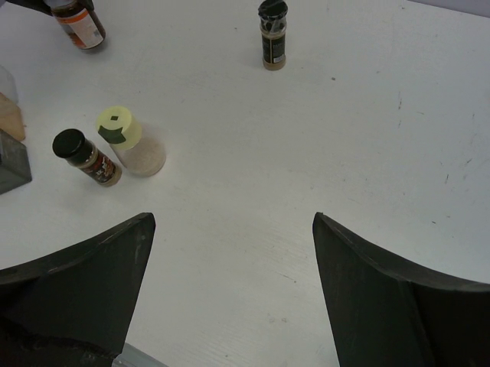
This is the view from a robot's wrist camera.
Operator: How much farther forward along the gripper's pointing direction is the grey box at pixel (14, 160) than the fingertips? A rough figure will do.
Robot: 9 in from the fingertips.
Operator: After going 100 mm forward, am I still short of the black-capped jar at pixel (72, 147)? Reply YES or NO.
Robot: YES
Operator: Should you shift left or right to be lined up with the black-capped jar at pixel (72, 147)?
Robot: Should be left.
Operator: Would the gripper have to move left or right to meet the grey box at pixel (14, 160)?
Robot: Left!
